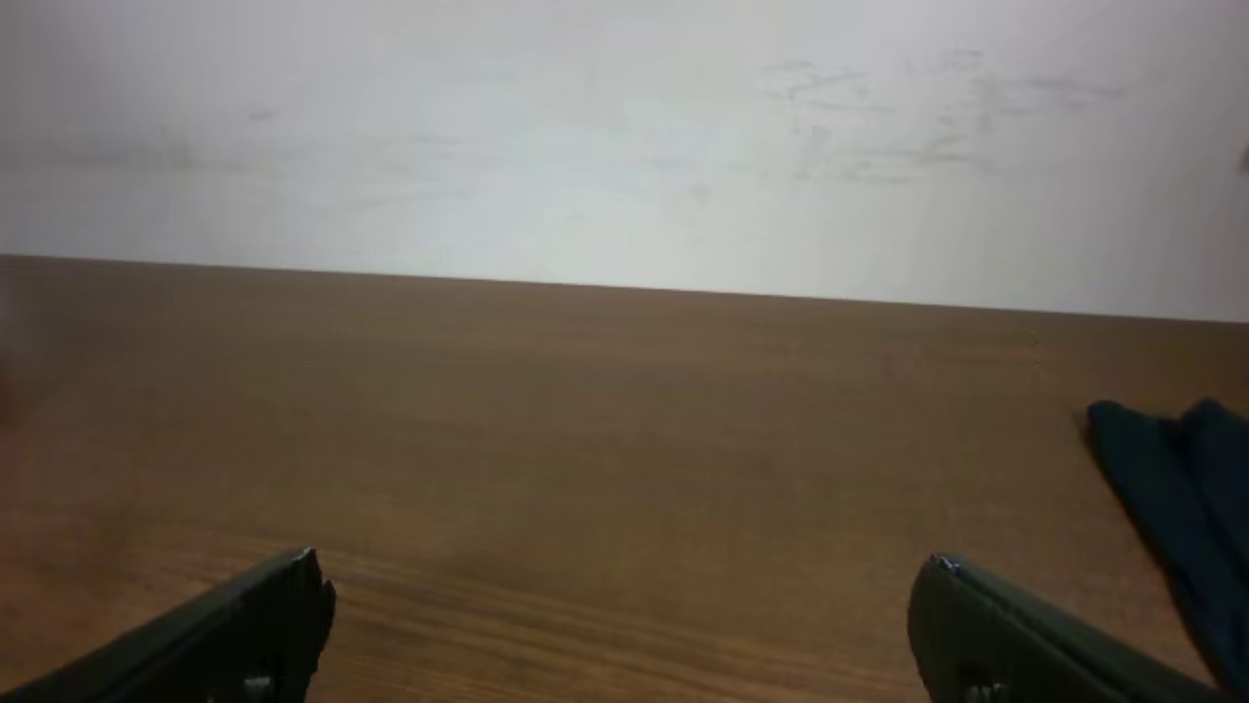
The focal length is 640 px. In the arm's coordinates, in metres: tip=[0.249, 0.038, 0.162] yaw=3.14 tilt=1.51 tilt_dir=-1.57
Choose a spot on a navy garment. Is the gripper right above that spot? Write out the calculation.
Navy garment: pixel (1173, 459)
Spot straight below the gripper: below the picture
Offset right in the picture: about 0.322 m
Offset up in the picture: about 0.233 m
Picture right, in the arm's axes = (cos(yaw), sin(yaw)) = (cos(3.14), sin(3.14)) = (-1.000, 0.002)
Picture up, in the arm's axes = (-sin(yaw), cos(yaw)) = (-0.002, -1.000)
Move = offset right * picture right + offset up * picture up = 0.322 * (-1.000, 0.002) + 0.233 * (-0.002, -1.000) = (-0.322, -0.232) m
Target = tip + move = (0.249, 0.038) + (-0.322, -0.232) = (-0.073, -0.194) m
Distance to move = sqrt((-0.322)^2 + (-0.232)^2) = 0.397 m
Lined up (within 0.02 m)? 0.397 >= 0.02, so no
